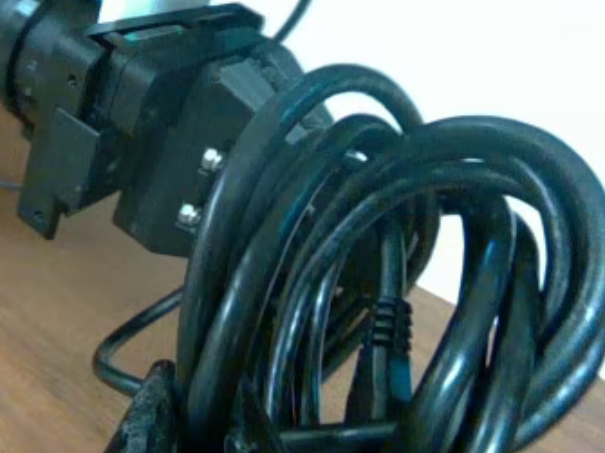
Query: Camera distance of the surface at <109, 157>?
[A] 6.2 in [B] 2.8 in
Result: [A] 6.2 in
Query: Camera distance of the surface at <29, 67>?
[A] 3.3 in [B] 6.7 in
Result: [B] 6.7 in
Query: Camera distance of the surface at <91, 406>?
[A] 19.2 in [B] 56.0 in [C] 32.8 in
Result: [A] 19.2 in
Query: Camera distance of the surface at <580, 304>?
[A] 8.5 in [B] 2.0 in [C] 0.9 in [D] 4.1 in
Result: [D] 4.1 in
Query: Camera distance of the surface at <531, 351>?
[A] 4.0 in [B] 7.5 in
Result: [A] 4.0 in
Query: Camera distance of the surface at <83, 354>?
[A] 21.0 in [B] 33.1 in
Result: [A] 21.0 in
